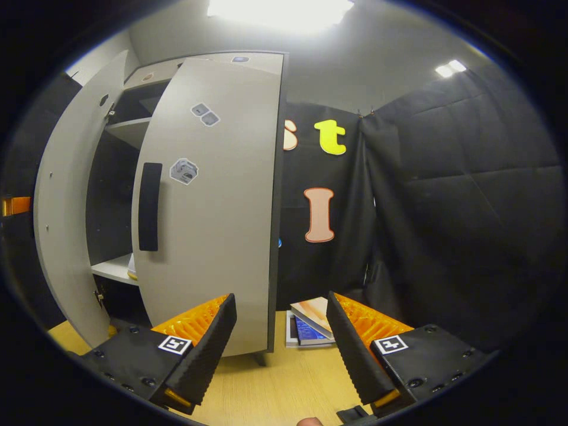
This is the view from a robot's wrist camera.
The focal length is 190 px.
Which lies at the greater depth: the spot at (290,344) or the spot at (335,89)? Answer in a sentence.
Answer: Of the spot at (290,344) and the spot at (335,89), the one with the larger depth is the spot at (335,89).
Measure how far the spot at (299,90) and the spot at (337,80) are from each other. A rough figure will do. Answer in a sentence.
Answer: distance from the spot at (299,90) to the spot at (337,80) is roughly 35 cm
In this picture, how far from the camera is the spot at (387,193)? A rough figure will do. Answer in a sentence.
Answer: The camera depth at the spot at (387,193) is 90 cm.
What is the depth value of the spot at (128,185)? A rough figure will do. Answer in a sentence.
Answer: Along the camera's viewing axis, the spot at (128,185) is 50 cm out.
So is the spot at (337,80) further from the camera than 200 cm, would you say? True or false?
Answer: False
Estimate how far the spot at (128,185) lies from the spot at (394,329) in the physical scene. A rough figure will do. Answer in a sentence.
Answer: The spot at (128,185) lies at a distance from the spot at (394,329) of about 77 cm.
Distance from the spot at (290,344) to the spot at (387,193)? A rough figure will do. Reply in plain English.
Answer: Straight-line distance, the spot at (387,193) to the spot at (290,344): 90 cm.
